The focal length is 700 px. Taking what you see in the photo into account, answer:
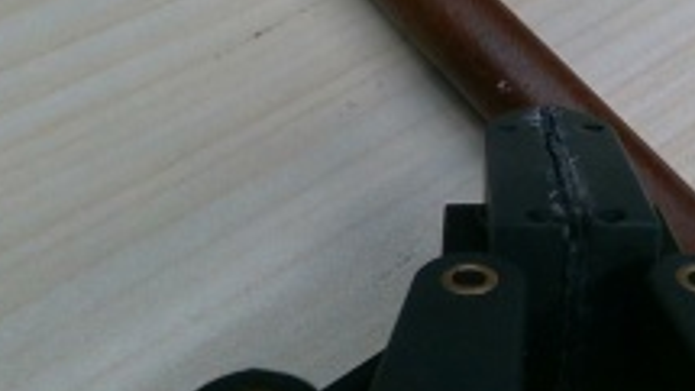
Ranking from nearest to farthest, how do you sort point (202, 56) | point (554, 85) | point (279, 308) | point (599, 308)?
point (599, 308), point (554, 85), point (279, 308), point (202, 56)

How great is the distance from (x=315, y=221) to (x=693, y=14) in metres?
0.09

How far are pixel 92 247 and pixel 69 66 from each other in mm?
41

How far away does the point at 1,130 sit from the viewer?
0.15 m

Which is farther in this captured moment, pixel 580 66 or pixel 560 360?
pixel 580 66

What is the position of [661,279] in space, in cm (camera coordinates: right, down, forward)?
(3.2, 0.9, 6.9)

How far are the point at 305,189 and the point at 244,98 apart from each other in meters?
0.02

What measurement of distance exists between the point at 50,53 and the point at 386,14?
6.9cm

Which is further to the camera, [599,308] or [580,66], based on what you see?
[580,66]

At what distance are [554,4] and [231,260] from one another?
0.09 m

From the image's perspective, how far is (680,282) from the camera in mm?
68

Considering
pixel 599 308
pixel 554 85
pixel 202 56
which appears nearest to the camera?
pixel 599 308

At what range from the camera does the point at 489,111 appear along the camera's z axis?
0.12 meters

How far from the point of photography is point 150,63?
0.495ft

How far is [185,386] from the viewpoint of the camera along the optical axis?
12.4 cm

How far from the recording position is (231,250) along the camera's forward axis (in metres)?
0.13

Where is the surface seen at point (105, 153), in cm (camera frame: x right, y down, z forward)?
(-4.5, -0.8, 14.3)

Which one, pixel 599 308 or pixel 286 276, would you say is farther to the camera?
pixel 286 276

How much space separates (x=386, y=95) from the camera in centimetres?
14.1

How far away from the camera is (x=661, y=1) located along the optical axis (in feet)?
0.47

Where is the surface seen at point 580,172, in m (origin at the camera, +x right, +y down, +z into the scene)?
(0.028, -0.003, 0.082)

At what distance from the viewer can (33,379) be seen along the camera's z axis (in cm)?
12.8

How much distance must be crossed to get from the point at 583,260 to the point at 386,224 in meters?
0.06
